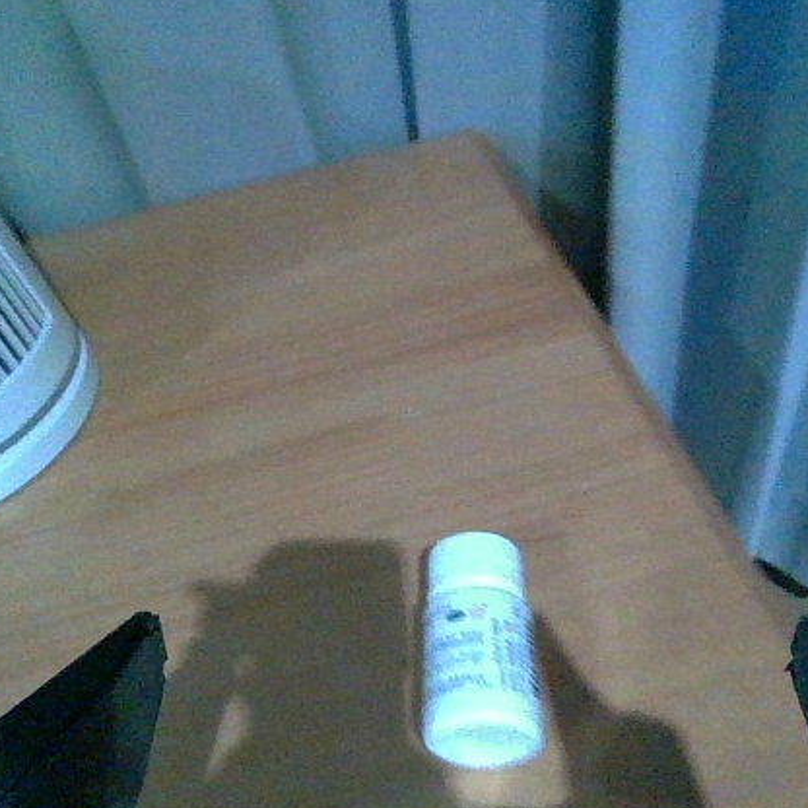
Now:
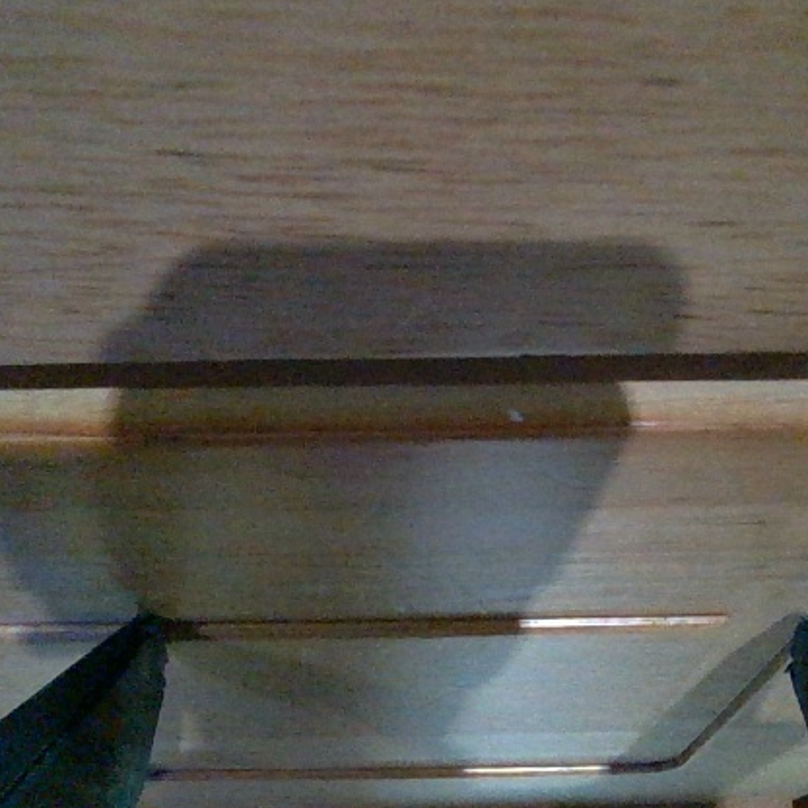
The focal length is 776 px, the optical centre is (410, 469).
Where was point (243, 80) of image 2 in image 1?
out of view
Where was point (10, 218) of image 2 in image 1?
out of view
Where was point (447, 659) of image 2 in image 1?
out of view
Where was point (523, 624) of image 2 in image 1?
out of view
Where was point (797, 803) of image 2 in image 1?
out of view
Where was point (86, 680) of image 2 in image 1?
on the gripper
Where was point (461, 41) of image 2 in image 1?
out of view
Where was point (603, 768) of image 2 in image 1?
out of view
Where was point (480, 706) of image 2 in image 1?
out of view
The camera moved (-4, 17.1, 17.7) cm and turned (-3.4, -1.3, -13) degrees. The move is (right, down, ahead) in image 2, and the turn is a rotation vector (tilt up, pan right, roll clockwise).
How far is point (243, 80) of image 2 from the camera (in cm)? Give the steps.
Same point in image 1: out of view, so can't triangulate
Estimated depth ≈ 5.1 cm
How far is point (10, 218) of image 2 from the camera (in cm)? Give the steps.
Same point in image 1: out of view, so can't triangulate
Estimated depth ≈ 5.7 cm
